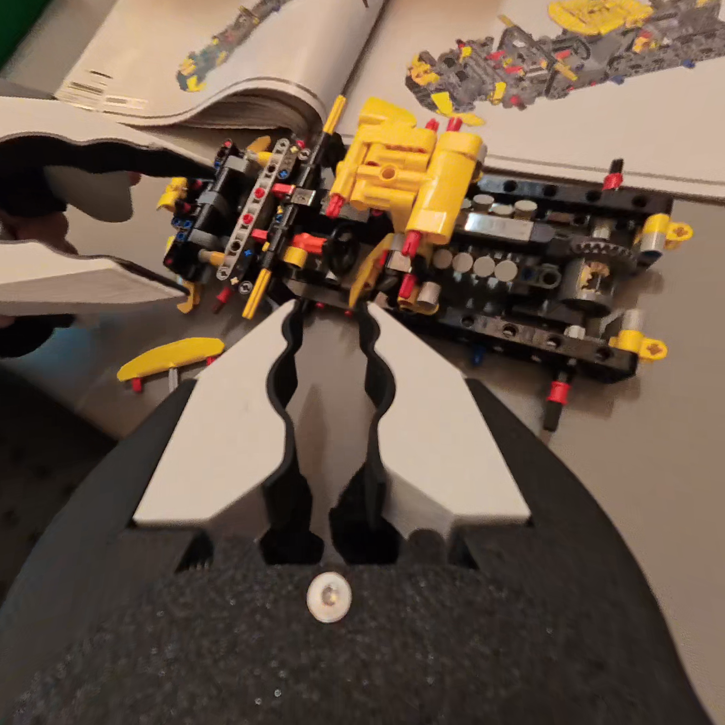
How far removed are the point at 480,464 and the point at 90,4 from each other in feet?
1.733

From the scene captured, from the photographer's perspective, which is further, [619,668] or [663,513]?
[663,513]

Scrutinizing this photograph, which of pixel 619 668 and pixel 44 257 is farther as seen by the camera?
pixel 44 257

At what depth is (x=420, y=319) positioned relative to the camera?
15.8cm

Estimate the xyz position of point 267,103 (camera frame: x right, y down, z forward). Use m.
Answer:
(-0.058, -0.155, 0.208)

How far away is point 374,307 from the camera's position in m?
0.126

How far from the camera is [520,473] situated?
0.074m

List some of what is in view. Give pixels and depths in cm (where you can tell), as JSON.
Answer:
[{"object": "part-built lego model", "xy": [396, 239]}, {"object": "loose yellow curved panel", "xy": [169, 356], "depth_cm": 19.6}]

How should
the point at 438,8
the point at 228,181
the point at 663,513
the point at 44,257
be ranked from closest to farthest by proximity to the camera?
the point at 44,257 → the point at 663,513 → the point at 228,181 → the point at 438,8

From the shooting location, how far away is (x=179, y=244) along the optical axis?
194 millimetres

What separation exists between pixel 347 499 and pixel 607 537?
0.118 metres

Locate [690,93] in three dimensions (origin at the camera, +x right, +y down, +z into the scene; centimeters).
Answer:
(15.6, -13.0, 18.2)

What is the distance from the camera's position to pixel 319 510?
0.170m

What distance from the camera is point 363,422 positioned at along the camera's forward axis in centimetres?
17.6

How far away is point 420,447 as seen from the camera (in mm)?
78

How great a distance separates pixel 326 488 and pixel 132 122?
0.992 feet

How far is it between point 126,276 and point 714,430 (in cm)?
22.3

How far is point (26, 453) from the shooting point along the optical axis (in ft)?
0.599
